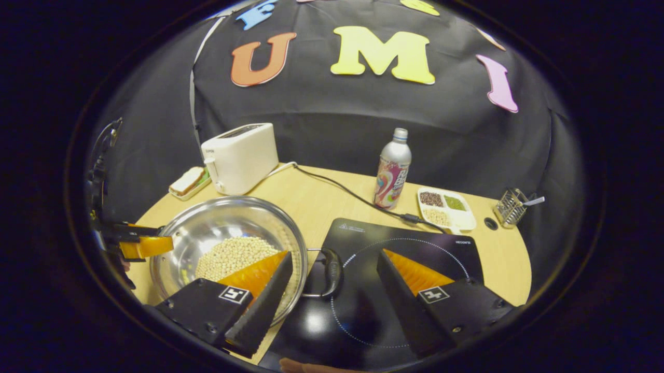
Question: Give your best guess for how wide the bottle is. Round it. Say it as you would aloud.
Answer: Six centimetres.

Question: Pick the farther one: the toaster or the cooktop.
Answer: The toaster.

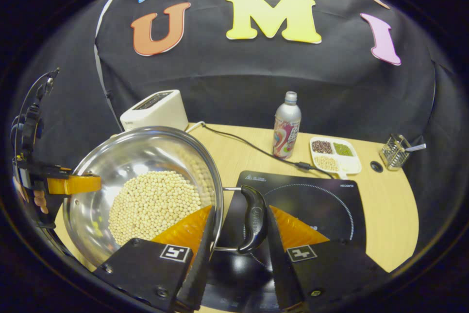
Question: Pick the farther one: the black induction cooktop or the bottle.
Answer: The bottle.

